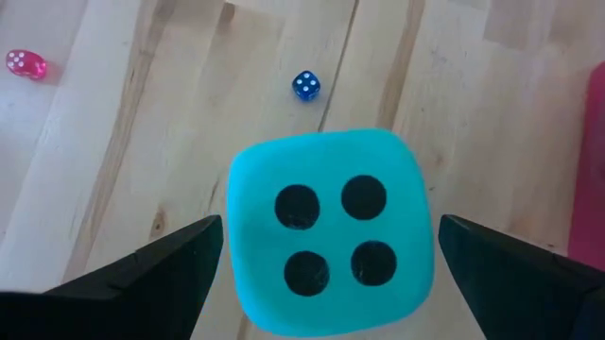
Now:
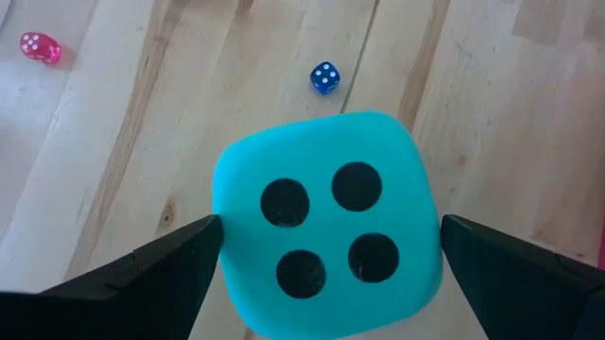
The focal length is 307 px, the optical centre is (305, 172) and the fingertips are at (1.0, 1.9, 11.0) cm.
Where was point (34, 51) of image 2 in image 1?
[20, 68]
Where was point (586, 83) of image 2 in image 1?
[552, 84]
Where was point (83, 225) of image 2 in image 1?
[77, 232]
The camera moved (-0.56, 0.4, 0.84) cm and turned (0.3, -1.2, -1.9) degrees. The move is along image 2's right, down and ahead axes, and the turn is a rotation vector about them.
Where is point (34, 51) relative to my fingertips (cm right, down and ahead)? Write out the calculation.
Match in image 1: (20, 68)
Lens distortion: small
With the camera's turn undone = (20, 68) rotated by (-0.3, 1.2, 1.9) degrees = (36, 63)
Shift in y = 63 - 51 = 12 px
Pixels from centre = 63 - 172 = -109 px
Depth = (focal length × move down - pixels from centre × move ahead) / shift = (307 × 0.4 - (-109) × 0.84) / 12 = (122.8 - (-91.56)) / 12 = 214.36 / 12 = 17.9 cm
Right of the camera ≈ -16.0 cm
Down from the camera ≈ -7.2 cm
From the fingertips = (right, down, depth) - fingertips = (-16.0, -7.2, 17.9) - (1.0, 1.9, 11.0) = (-17.0, -9.1, 6.9) cm
Would the fingertips close on that exact spot? no
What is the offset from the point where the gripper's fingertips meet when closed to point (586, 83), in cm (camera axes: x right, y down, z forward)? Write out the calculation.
Match in image 1: (552, 84)
Lens distortion: small
With the camera's turn undone = (552, 84) rotated by (-0.3, 1.2, 1.9) degrees = (565, 93)
Shift in x = 565 - 586 = -21 px
Pixels from centre = 565 - 305 = 260 px
Depth = (focal length × move right - pixels from centre × move ahead) / shift = (307 × (-0.56) - 260 × 0.84) / (-21) = (-171.92 - 218.4) / (-21) = -390.32 / (-21) = 18.6 cm
Right of the camera ≈ 17.3 cm
Down from the camera ≈ -5.5 cm
From the fingertips = (right, down, depth) - fingertips = (17.3, -5.5, 18.6) - (1.0, 1.9, 11.0) = (16.3, -7.4, 7.6) cm
Would the fingertips close on that exact spot? no
